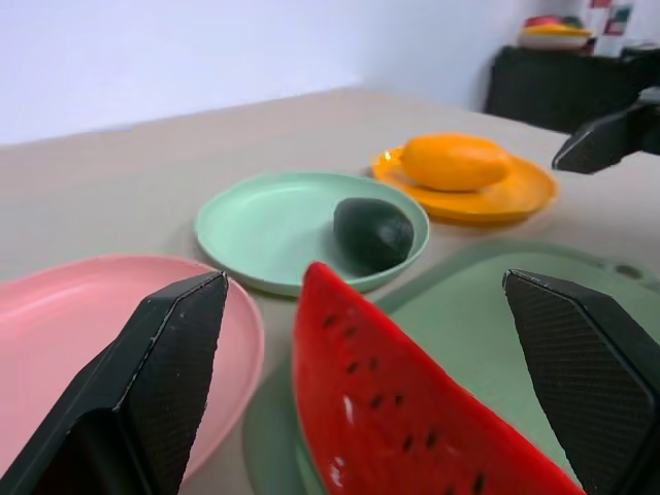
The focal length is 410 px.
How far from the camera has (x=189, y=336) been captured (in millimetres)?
77

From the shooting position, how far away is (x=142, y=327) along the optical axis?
68 mm

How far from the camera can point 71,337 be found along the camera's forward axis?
247 millimetres

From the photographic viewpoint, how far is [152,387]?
0.06 metres

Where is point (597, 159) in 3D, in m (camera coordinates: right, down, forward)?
(0.152, -0.051, 0.229)

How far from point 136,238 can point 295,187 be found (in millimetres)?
159

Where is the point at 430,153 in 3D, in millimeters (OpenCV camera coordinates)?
(102, -98, 415)

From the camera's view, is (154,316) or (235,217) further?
(235,217)

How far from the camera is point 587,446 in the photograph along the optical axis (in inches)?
2.79

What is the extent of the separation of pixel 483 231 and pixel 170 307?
1.123 feet

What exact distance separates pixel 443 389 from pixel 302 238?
238 millimetres

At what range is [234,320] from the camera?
24.1cm

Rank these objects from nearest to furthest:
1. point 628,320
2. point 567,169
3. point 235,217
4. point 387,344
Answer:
point 628,320, point 387,344, point 567,169, point 235,217

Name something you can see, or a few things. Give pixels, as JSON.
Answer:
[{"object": "dark cabinet", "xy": [558, 78]}]

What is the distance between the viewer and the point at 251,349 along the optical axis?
8.60 inches

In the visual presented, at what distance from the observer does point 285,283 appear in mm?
271

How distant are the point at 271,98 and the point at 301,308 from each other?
2.351 feet

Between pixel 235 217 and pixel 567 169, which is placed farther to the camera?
pixel 235 217
